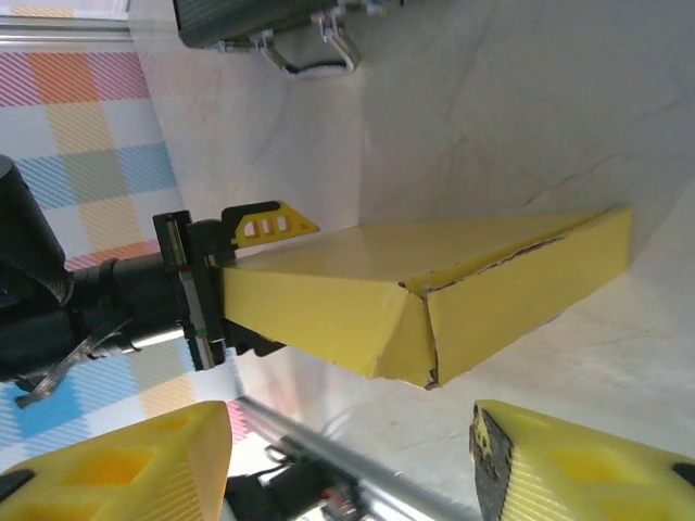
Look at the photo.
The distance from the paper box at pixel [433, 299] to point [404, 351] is 1.8 centimetres.
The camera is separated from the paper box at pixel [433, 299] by 12.3 centimetres.
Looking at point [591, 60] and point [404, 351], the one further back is point [591, 60].
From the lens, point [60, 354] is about 23.6 centimetres away.
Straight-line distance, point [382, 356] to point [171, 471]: 7.0 centimetres.
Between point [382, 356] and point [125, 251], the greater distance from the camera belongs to point [125, 251].
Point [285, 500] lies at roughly 53.6 centimetres from the camera.
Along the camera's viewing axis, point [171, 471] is 6.5 centimetres out.
